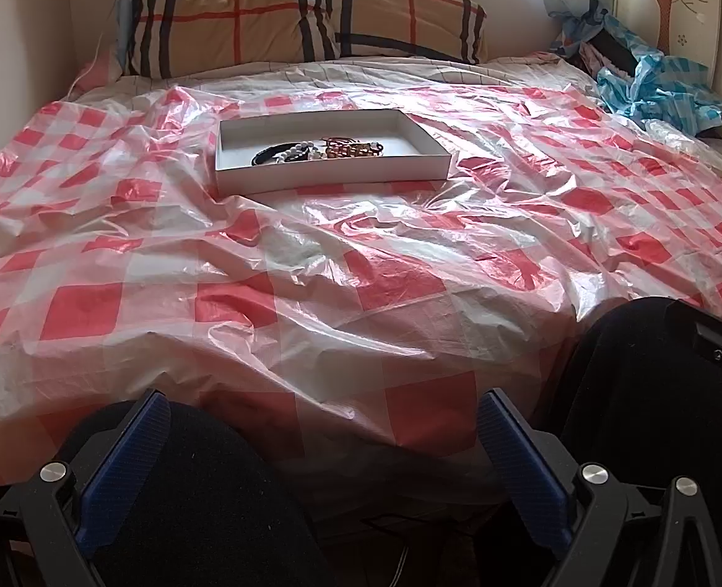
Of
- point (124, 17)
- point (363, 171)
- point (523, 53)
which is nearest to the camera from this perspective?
point (363, 171)

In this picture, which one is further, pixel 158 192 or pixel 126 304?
pixel 158 192

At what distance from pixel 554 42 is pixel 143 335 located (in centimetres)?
184.6

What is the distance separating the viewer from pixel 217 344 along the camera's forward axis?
0.211m

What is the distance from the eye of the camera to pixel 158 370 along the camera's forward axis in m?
0.196

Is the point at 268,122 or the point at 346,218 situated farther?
the point at 268,122

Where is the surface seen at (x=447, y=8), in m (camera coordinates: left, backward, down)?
(-0.334, -1.037, -0.981)

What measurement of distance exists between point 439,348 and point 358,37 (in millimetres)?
1150

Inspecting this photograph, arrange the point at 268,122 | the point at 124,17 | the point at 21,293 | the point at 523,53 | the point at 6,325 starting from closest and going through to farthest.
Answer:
the point at 6,325 < the point at 21,293 < the point at 268,122 < the point at 124,17 < the point at 523,53

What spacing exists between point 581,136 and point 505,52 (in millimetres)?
873

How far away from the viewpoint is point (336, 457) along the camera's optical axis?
0.726ft

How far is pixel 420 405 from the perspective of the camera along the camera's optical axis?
0.225 m

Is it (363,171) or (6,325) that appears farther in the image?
(363,171)

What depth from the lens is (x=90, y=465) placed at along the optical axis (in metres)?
0.065

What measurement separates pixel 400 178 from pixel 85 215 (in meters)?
0.373

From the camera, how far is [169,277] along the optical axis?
26.1cm

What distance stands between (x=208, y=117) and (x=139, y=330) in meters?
0.612

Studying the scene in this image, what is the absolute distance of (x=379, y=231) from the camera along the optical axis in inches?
13.95

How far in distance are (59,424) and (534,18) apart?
1.864 meters

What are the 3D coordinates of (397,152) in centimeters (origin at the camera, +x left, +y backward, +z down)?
(-5.5, -52.7, -20.4)

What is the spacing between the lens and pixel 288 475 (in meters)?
0.227

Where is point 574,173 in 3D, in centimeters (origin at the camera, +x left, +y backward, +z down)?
(-31.2, -46.9, -16.7)

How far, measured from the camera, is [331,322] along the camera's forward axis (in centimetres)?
24.2
